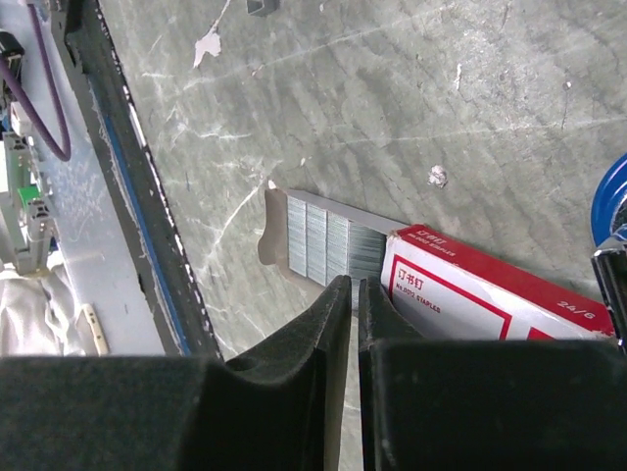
- Is the small white red-edged box at <463, 296> sitting left or right of the fingertips?
a. right
b. left
- a
